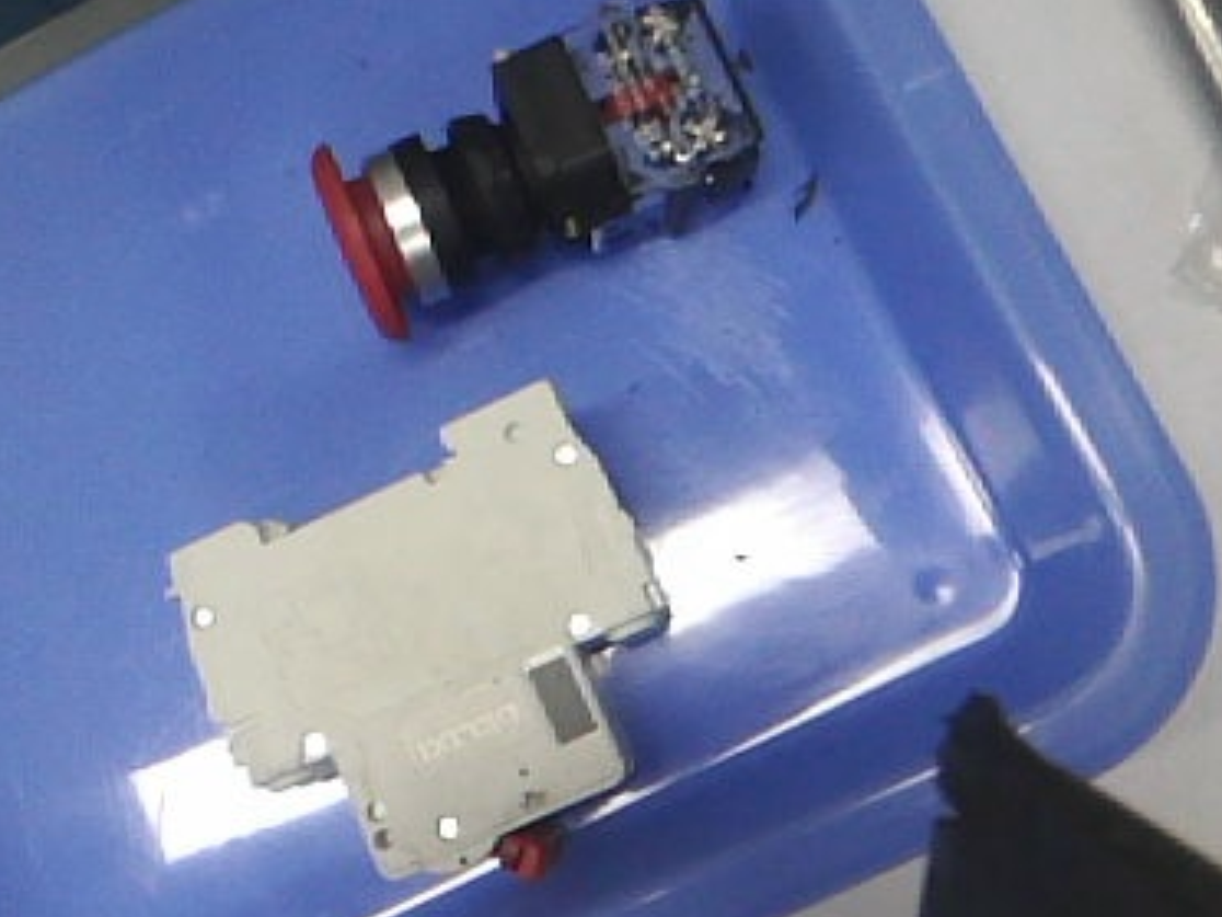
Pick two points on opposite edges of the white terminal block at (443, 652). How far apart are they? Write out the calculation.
Actual size ≈ 7.7 cm
Edge pixels: (232, 751), (652, 555)
Apparent size = √((652 − 232)² + (751 − 555)²) = 463 px
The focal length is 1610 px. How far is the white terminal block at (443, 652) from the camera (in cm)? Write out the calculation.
Distance = focal length × actual size ÷ apparent size = 1610 × 7.7 ÷ 463 = 26.8 cm
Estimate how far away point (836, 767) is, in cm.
27.3
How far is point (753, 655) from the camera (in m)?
0.289
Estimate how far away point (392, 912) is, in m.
0.293
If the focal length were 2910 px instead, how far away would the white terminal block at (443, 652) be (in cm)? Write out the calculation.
Distance = focal length × actual size ÷ apparent size = 2910 × 7.7 ÷ 463 = 48.4 cm
